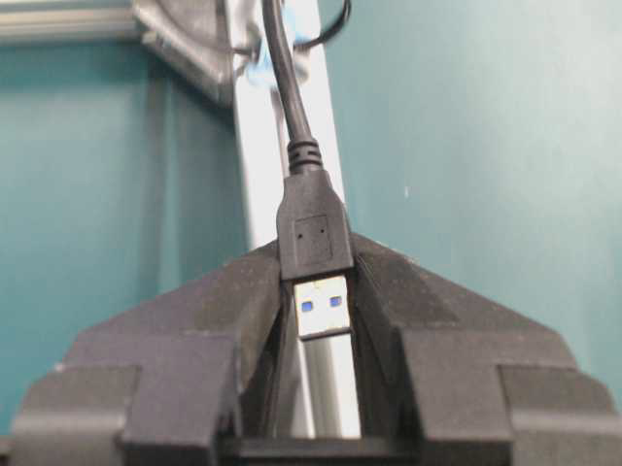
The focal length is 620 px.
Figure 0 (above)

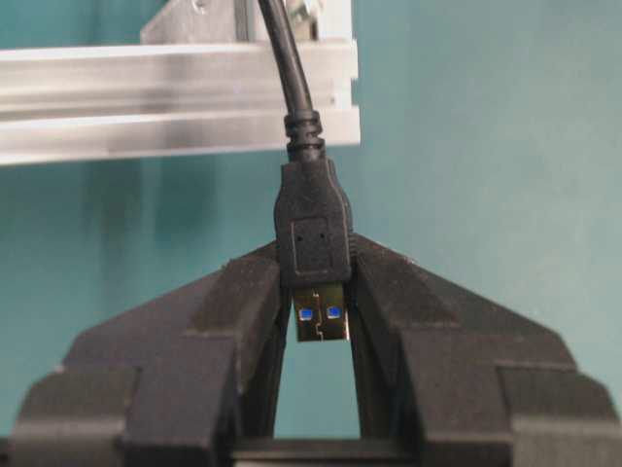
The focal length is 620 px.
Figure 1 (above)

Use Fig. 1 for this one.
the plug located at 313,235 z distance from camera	11.6 centimetres
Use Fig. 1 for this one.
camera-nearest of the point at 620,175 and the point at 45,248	the point at 45,248
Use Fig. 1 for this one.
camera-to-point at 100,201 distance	19.8 centimetres
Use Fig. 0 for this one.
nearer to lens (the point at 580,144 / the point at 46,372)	the point at 46,372
